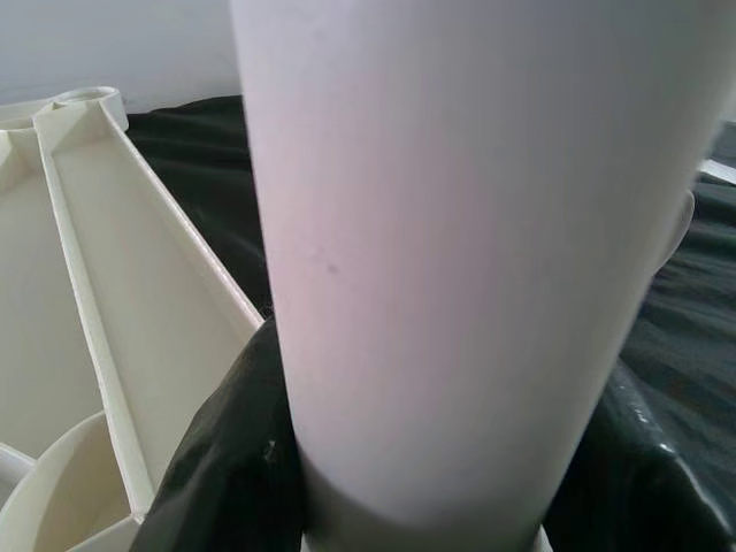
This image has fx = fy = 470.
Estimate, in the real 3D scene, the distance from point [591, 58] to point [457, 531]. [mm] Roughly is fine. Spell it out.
Fifty-four millimetres

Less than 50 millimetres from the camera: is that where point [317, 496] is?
No

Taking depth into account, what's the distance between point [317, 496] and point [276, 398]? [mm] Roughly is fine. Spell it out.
Fourteen millimetres

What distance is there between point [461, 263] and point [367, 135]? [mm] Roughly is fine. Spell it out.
Sixteen millimetres

